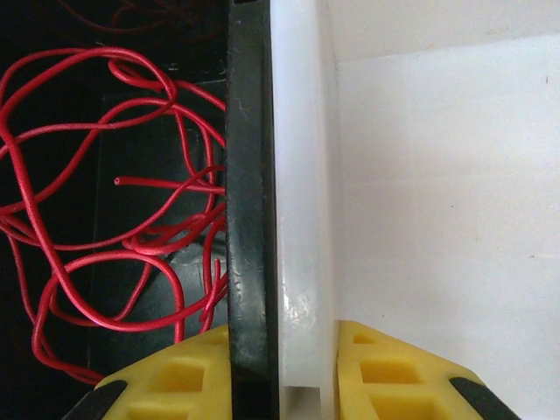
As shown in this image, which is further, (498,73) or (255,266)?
(498,73)

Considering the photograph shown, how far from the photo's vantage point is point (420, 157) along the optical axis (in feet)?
0.485

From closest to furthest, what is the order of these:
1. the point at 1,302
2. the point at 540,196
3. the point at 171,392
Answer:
the point at 171,392 < the point at 540,196 < the point at 1,302

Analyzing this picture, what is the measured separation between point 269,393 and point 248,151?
0.150 ft

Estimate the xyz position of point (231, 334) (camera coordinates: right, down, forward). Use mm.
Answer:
(-10, 24, 66)

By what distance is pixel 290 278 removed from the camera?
6.5 cm

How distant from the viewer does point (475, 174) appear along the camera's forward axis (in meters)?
0.142

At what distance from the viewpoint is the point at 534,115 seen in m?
0.139

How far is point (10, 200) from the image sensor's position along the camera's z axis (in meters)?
0.167

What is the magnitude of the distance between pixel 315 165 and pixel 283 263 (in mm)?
20

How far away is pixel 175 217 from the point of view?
0.616 ft

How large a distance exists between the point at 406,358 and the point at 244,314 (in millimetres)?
34

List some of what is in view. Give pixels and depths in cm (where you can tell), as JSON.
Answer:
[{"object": "red cables", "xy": [132, 245]}, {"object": "black bin", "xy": [249, 176], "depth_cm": 6.9}]

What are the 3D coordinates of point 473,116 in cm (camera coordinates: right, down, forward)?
(8.1, -3.9, 14.4)

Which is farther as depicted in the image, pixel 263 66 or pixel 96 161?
pixel 96 161

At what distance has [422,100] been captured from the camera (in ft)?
0.491

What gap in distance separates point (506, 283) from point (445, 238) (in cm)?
2.8

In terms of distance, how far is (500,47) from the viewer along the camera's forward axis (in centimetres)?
14.4
